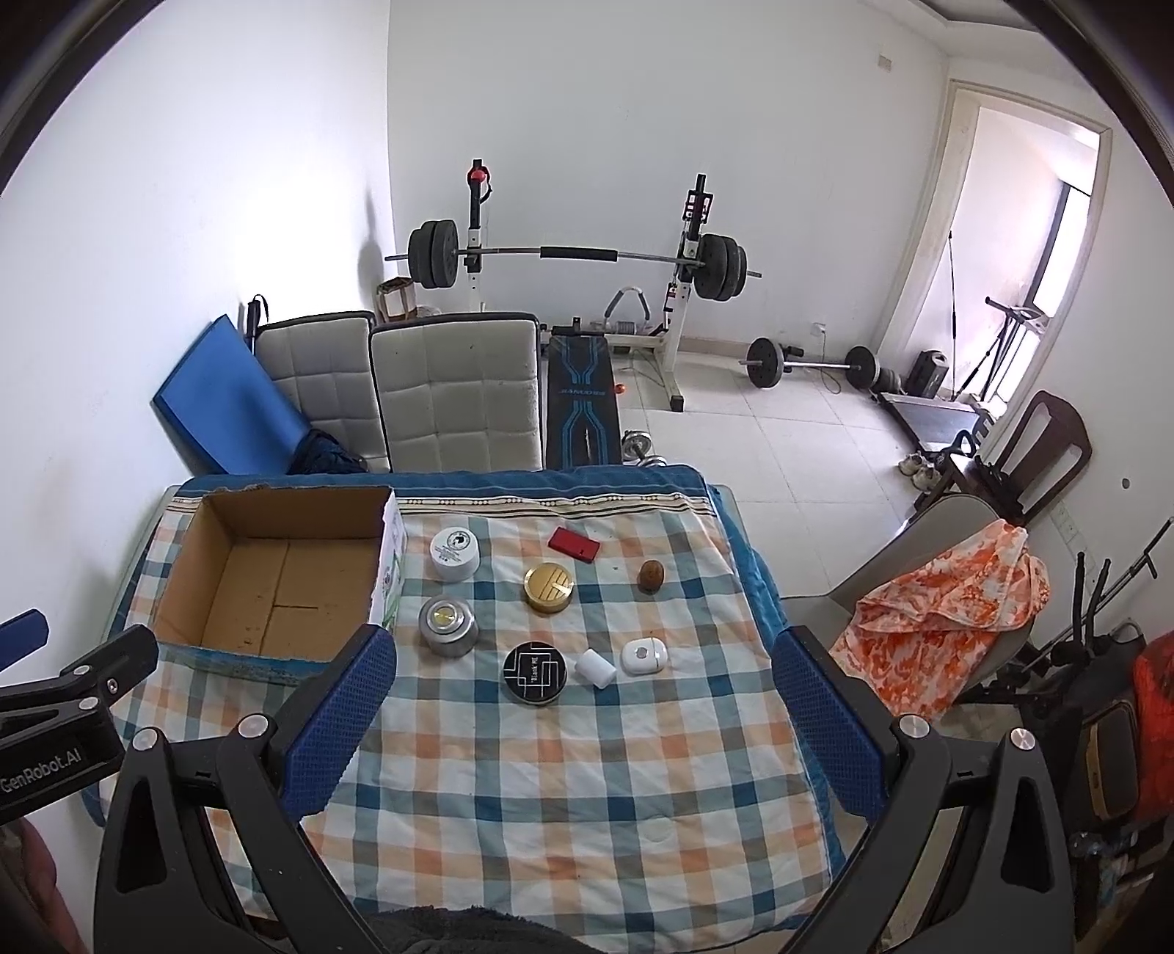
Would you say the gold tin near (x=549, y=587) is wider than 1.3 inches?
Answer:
Yes
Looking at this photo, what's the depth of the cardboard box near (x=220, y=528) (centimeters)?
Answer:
About 55.1 centimeters from the camera.
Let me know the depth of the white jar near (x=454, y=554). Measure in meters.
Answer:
Somewhere near 0.595 meters.
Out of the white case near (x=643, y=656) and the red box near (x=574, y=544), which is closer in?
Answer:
The white case is closer to the camera.
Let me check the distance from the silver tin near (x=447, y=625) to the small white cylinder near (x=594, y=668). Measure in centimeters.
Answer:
My estimate is 18.3 centimeters.
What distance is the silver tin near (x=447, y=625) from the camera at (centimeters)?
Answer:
About 51.0 centimeters.
